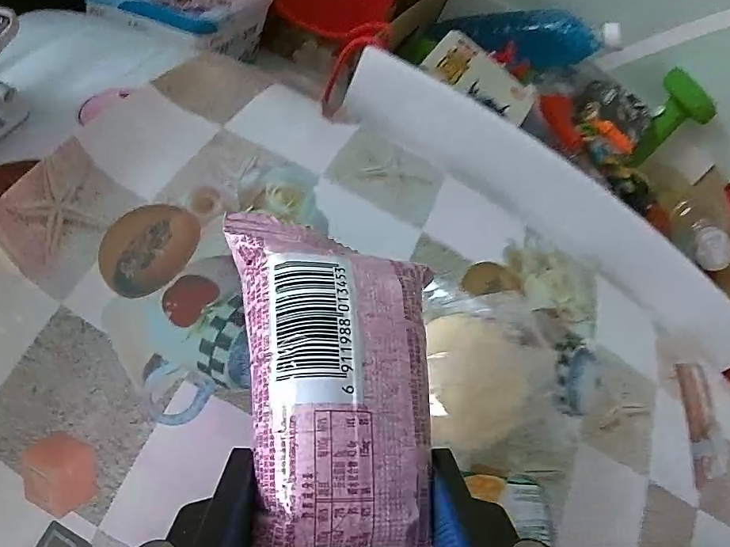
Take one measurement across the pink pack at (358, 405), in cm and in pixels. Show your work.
True size ≈ 4.0 cm
Opposite edges: (252, 408), (427, 404)
Apparent size = sqrt((427 - 252)^2 + (408 - 404)^2) = 175 px
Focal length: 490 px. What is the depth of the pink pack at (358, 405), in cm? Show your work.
Depth = focal length * true size / apparent size = 490 * 4.0 / 175 = 11.2 cm
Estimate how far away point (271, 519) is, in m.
0.099
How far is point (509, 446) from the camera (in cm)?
21.8
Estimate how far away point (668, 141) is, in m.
0.478
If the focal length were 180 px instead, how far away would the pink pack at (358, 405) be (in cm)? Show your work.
Depth = focal length * true size / apparent size = 180 * 4.0 / 175 = 4.1 cm
